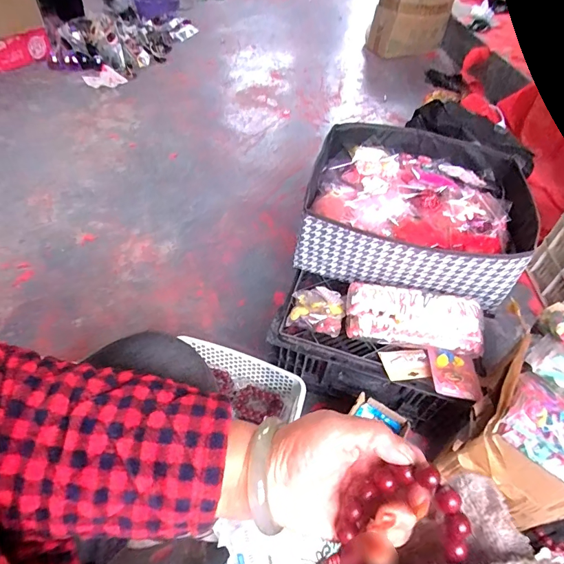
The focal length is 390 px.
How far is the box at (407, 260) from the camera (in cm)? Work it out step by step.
Edge pixels: (305, 190), (537, 236)
Physical span: about 48.8 cm
Apparent span = sqrt((537 - 305)^2 + (236 - 190)^2) = 237 px
Distance from the camera = focal length * physical span / apparent span = 390 * 48.8 / 237 = 80.3 cm
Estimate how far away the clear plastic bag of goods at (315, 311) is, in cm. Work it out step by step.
Edge pixels: (293, 303), (345, 316)
Physical span: about 10.0 cm
Apparent span = sqrt((345 - 293)^2 + (316 - 303)^2) = 54 px
Distance from the camera = focal length * physical span / apparent span = 390 * 10.0 / 54 = 72.2 cm
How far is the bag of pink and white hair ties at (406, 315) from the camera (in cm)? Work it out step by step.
Edge pixels: (345, 308), (483, 329)
Physical span: about 24.7 cm
Apparent span = sqrt((483 - 345)^2 + (329 - 308)^2) = 140 px
Distance from the camera = focal length * physical span / apparent span = 390 * 24.7 / 140 = 68.8 cm
